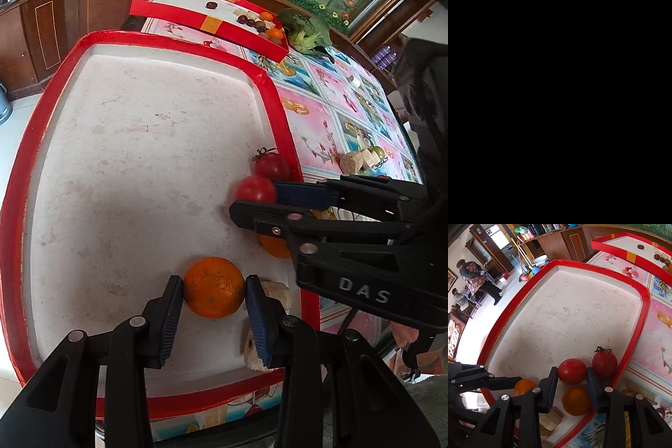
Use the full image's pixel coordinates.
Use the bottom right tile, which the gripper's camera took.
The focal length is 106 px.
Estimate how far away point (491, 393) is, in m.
0.141
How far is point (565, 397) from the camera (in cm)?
10.3
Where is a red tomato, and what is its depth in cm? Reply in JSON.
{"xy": [572, 371], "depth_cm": 10.4}
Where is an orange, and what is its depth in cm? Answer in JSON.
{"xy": [523, 387], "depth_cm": 11.3}
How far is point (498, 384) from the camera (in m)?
0.107
